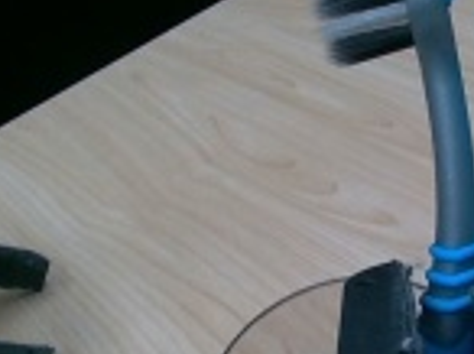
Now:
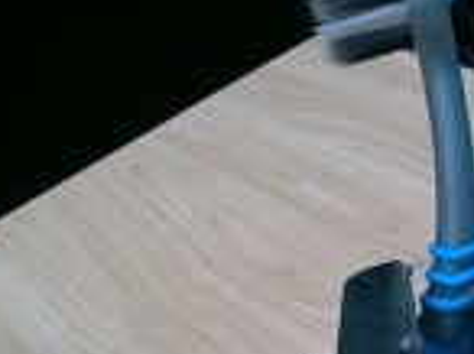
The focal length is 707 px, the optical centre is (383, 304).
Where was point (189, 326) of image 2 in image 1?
[191, 214]
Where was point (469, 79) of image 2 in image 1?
out of view
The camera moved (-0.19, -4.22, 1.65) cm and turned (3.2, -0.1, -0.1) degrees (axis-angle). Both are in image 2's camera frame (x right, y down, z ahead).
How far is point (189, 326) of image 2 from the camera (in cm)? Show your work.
Same point in image 1: (191, 214)
Lens distortion: small
Without the rotation = (191, 214) rotated by (-3.2, 0.1, 0.1) degrees = (194, 254)
Disparity in y = 254 − 326 = -72 px
Pixels from centre = 254 − 304 = -50 px
Depth = (focal length × move down − pixels from centre × move ahead) / disparity = (707 × (-4.22) − (-50) × 1.65) / (-72) = (-2983.54 − (-82.5)) / (-72) = -2901.04 / (-72) = 40.3 cm
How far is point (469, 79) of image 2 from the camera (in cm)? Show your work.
Same point in image 1: out of view, so can't triangulate
Depth by eye ≈ 53.5 cm
